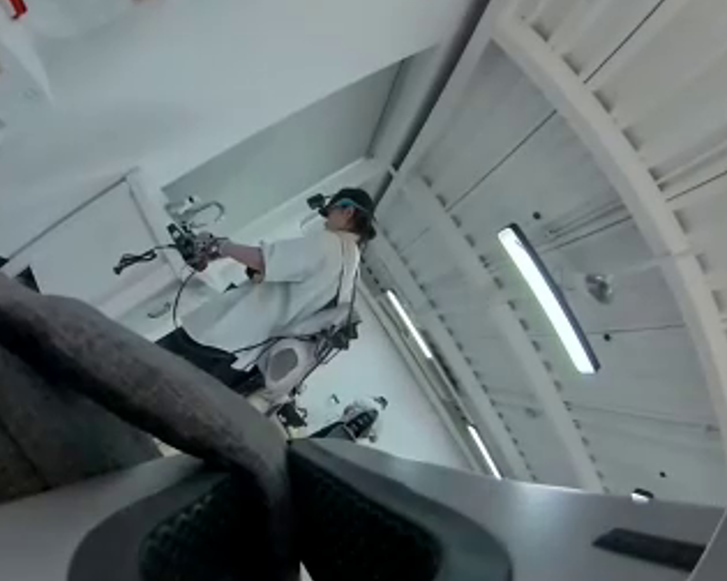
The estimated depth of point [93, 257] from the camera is 1.040 m.
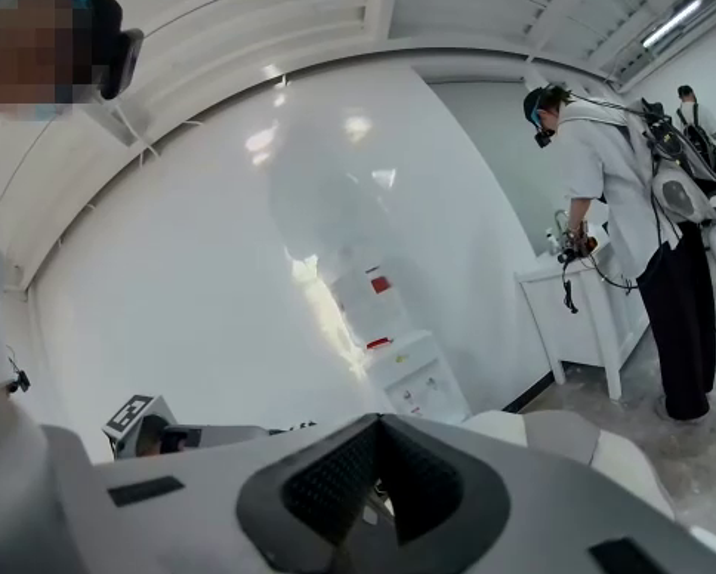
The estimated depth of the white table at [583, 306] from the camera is 0.754 m.
